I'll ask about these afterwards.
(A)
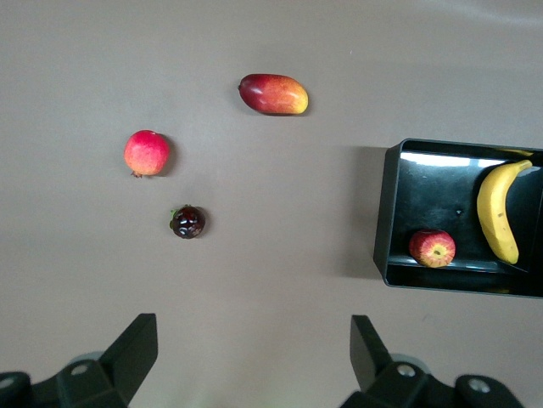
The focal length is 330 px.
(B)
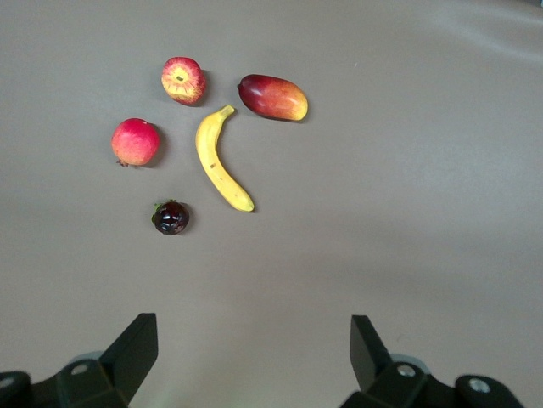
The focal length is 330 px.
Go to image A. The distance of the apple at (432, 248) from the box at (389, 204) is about 113 millimeters.
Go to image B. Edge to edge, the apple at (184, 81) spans 70 millimeters.
